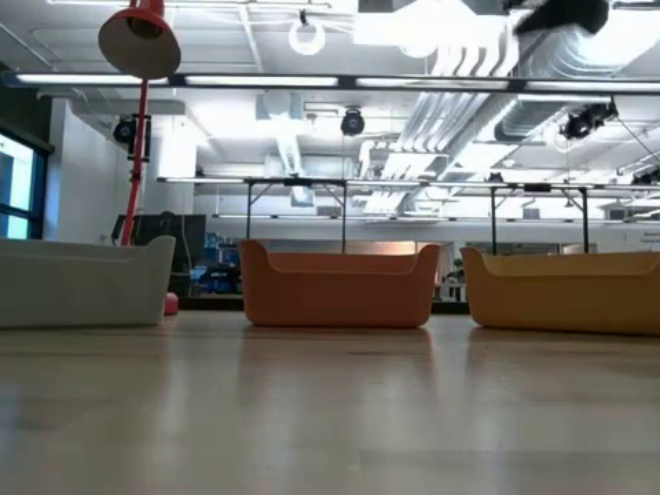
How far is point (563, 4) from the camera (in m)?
0.505
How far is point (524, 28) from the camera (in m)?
0.518
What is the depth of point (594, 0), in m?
0.511
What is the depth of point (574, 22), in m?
0.509
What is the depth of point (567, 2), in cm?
50.4
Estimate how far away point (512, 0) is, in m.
0.474
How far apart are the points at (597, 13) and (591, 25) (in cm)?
1.5
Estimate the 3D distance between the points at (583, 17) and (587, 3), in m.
0.041
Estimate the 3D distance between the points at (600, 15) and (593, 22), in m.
0.009
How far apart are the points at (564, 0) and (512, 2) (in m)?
0.082
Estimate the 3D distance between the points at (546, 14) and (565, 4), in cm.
2.1
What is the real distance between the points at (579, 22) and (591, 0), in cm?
3.4
